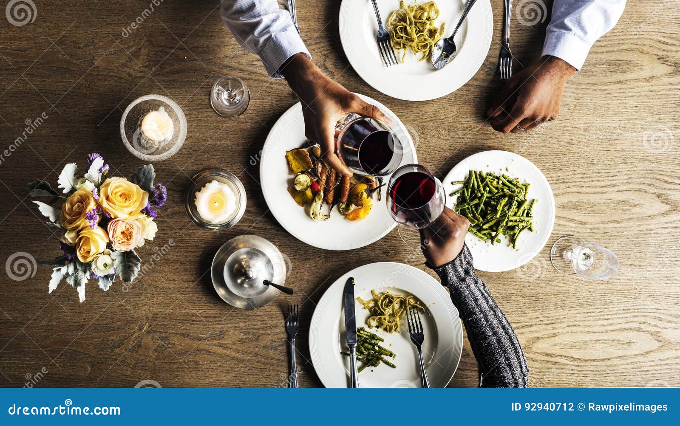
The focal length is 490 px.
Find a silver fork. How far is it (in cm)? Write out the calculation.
Position in the image: (292, 334)
Edges: (291, 304), (292, 387)
Apparent size = √((292 − 291)² + (387 − 304)²) = 83 px
True size ≈ 14.8 cm
Depth = focal length × true size ÷ apparent size = 490 × 14.8 ÷ 83 = 87.4 cm
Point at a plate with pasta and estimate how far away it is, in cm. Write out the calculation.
Position in the image: (387, 329)
Edges: (309, 333), (460, 325)
Apparent size = √((460 − 309)² + (333 − 325)²) = 151 px
True size ≈ 27.3 cm
Depth = focal length × true size ÷ apparent size = 490 × 27.3 ÷ 151 = 88.6 cm
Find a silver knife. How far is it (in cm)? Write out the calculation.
Position in the image: (351, 329)
Edges: (348, 278), (353, 387)
Apparent size = √((353 − 348)² + (387 − 278)²) = 109 px
True size ≈ 19.4 cm
Depth = focal length × true size ÷ apparent size = 490 × 19.4 ÷ 109 = 87.2 cm
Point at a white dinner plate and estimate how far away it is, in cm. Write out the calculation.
Position in the image: (298, 215)
Edges: (265, 142), (381, 238)
Apparent size = √((381 − 265)² + (238 − 142)²) = 151 px
True size ≈ 26.4 cm
Depth = focal length × true size ÷ apparent size = 490 × 26.4 ÷ 151 = 85.7 cm
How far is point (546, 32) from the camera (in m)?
0.897
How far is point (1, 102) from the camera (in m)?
0.878
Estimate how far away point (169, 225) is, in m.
0.873
